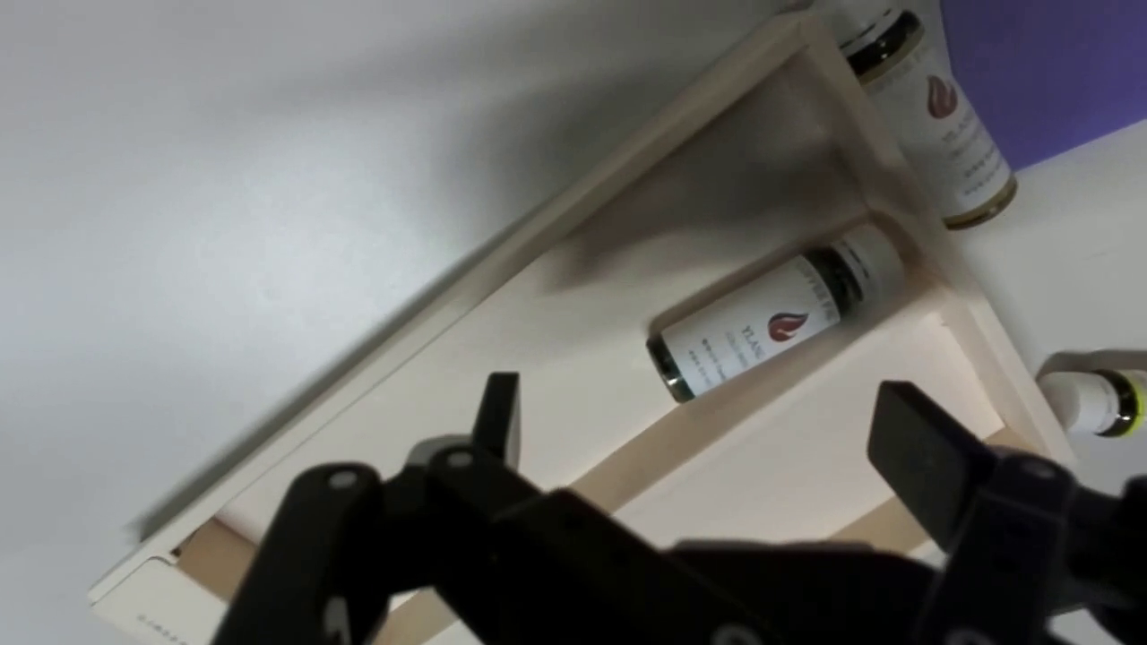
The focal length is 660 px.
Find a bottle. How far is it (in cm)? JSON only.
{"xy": [842, 276], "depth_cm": 19.5}
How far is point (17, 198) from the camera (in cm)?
19.2
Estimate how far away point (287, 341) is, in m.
0.215
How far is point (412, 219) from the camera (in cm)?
20.2
